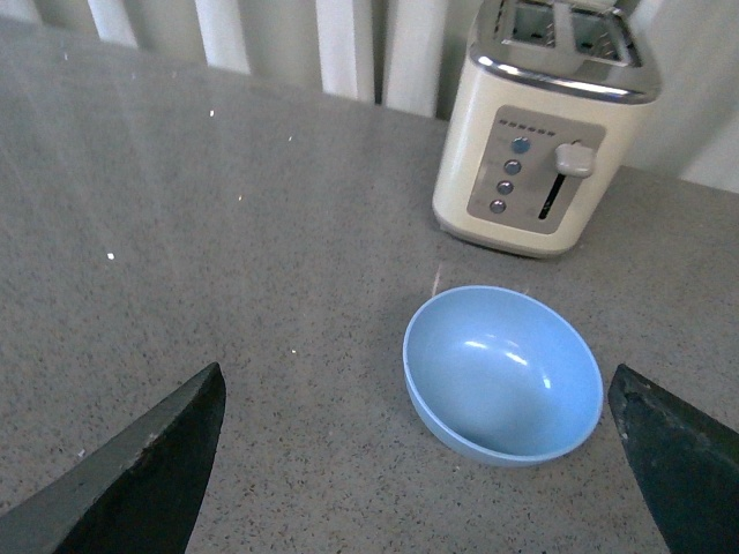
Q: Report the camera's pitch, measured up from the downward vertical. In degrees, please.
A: 46 degrees
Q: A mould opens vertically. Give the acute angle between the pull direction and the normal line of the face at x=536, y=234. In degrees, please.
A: 88 degrees
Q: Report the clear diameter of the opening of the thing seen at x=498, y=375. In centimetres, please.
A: 13 cm
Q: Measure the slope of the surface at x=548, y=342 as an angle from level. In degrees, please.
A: 70 degrees
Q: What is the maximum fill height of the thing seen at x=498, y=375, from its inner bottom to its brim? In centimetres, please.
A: 5 cm
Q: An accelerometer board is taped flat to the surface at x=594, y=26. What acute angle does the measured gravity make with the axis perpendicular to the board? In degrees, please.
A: 8 degrees
